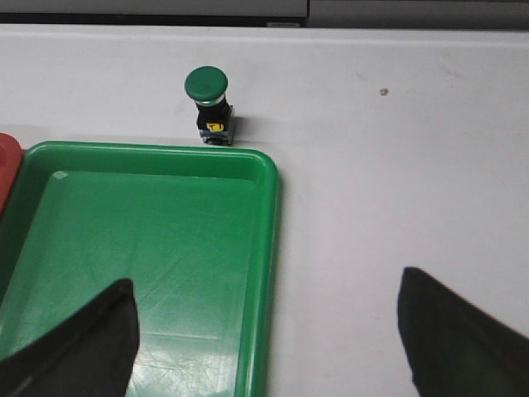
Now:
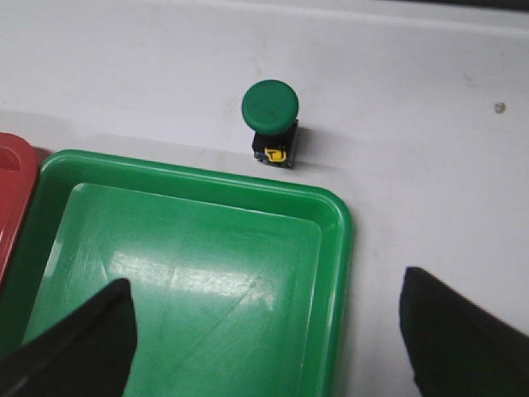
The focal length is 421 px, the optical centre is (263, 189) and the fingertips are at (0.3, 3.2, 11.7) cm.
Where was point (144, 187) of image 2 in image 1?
[111, 168]
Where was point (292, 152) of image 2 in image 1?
[231, 132]
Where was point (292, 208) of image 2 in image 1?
[232, 170]
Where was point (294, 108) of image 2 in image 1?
[224, 82]
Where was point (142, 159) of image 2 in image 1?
[108, 143]
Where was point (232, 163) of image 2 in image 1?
[183, 143]
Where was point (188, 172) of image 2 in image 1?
[146, 148]
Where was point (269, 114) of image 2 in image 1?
[205, 87]
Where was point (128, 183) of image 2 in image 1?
[97, 166]
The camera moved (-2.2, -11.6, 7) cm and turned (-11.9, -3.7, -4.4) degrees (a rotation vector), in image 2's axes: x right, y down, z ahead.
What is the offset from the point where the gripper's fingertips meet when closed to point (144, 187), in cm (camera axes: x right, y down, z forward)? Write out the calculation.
Same point in image 1: (111, 168)
Lens distortion: small
With the camera's turn undone = (111, 168) rotated by (11.9, 3.7, 4.4) degrees = (142, 69)
Parallax in y = 69 - 187 = -118 px
Pixels from centre = 69 - 189 = -120 px
Depth = (focal length * move down - pixels from centre * move ahead) / parallax = (421 * (-11.6) - (-120) * 7) / (-118) = (-4883.6 - (-840)) / (-118) = -4043.6 / (-118) = 34.3 cm
Right of the camera = (x - centre x) * depth / focal length = (144 - 263) * 34.3 / 421 = -9.7 cm
Down from the camera = (y - centre y) * depth / focal length = (187 - 189) * 34.3 / 421 = -0.2 cm
Offset = (right, down, depth) - fingertips = (-9.7, -0.2, 34.3) - (0.3, 3.2, 11.7) = (-10.0, -3.4, 22.6) cm
Would closing now pinch that exact spot? no
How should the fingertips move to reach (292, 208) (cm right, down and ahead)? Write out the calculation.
Same point in image 1: (232, 170)
Lens distortion: small
With the camera's turn undone = (232, 170) rotated by (11.9, 3.7, 4.4) degrees = (264, 79)
Parallax in y = 79 - 208 = -129 px
Pixels from centre = 79 - 189 = -110 px
Depth = (focal length * move down - pixels from centre * move ahead) / parallax = (421 * (-11.6) - (-110) * 7) / (-129) = (-4883.6 - (-770)) / (-129) = -4113.6 / (-129) = 31.9 cm
Right of the camera = (x - centre x) * depth / focal length = (292 - 263) * 31.9 / 421 = 2.2 cm
Down from the camera = (y - centre y) * depth / focal length = (208 - 189) * 31.9 / 421 = 1.4 cm
Offset = (right, down, depth) - fingertips = (2.2, 1.4, 31.9) - (0.3, 3.2, 11.7) = (1.9, -1.8, 20.2) cm
Would closing now pinch that exact spot? no
